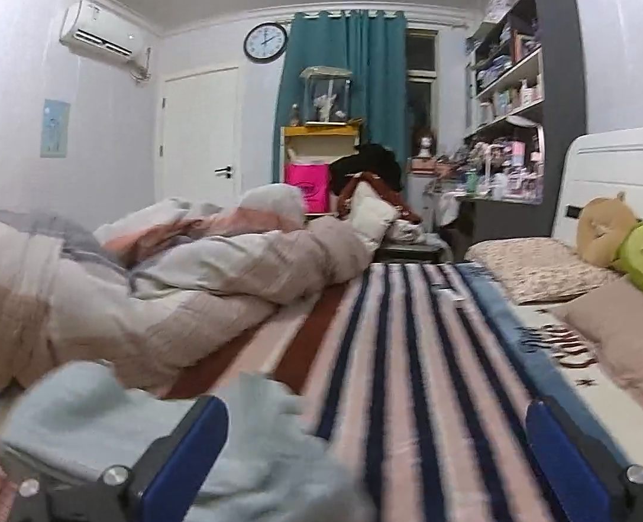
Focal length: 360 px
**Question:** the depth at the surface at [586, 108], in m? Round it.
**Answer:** 1.32

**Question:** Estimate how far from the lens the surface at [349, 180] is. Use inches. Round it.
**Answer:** 90

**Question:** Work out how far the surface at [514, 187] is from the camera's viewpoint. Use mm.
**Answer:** 1617

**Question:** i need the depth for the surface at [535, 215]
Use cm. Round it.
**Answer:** 148

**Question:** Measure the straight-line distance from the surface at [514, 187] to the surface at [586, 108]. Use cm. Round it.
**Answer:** 59

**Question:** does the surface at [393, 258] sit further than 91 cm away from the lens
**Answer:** yes

